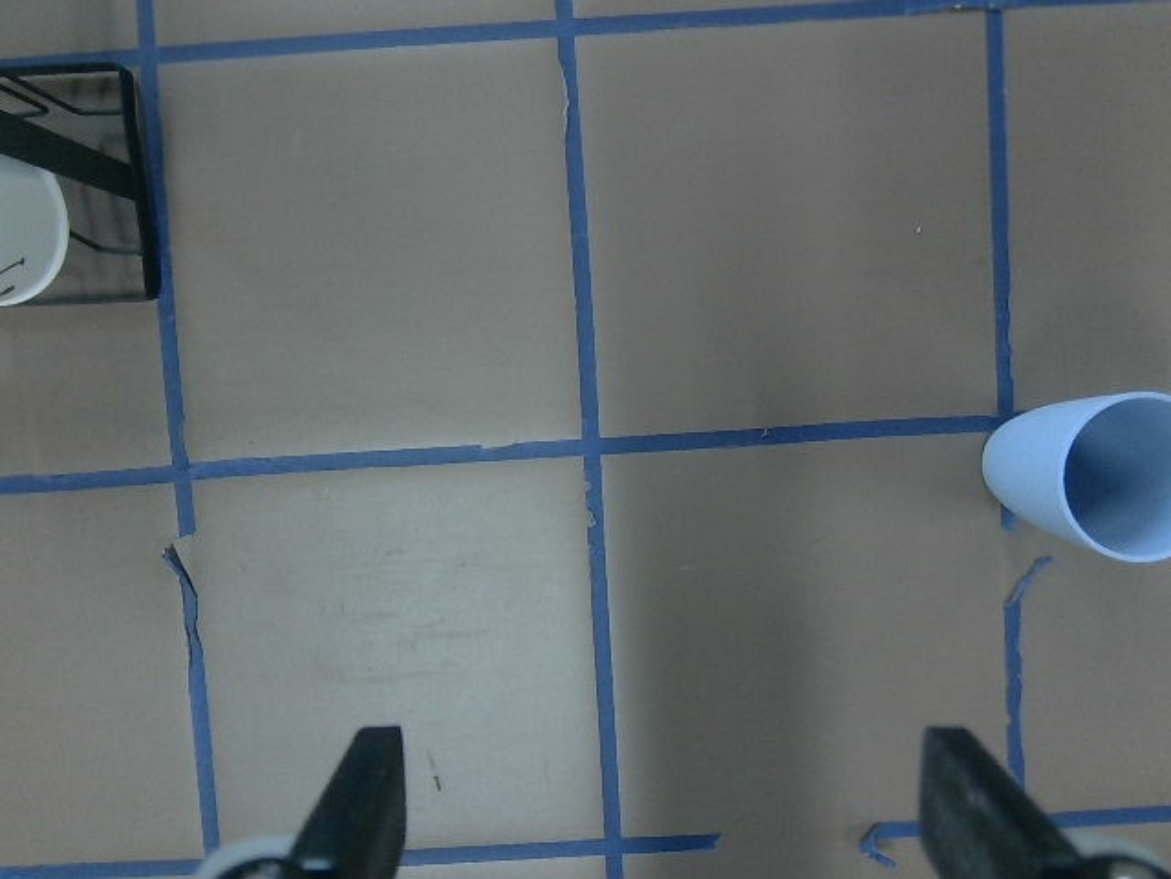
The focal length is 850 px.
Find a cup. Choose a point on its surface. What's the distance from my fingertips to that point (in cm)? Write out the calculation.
Where the fingertips would meet: pixel (656, 747), depth: about 16.0 cm
Cup: pixel (1080, 467), depth: about 48.4 cm
Ahead = object depth - fingertip depth = 48.4 - 16.0 = 32.4 cm
Right of the fingertips: about 26.7 cm
Down from the fingertips: about -4.3 cm
Straight-line distance = sqrt(ahead^2 + right^2 + down^2) = sqrt(32.4^2 + 26.7^2 + (-4.3)^2) = 42.2 cm
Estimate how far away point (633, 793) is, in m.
0.50
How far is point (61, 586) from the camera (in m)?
0.50
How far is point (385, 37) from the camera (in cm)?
48.1
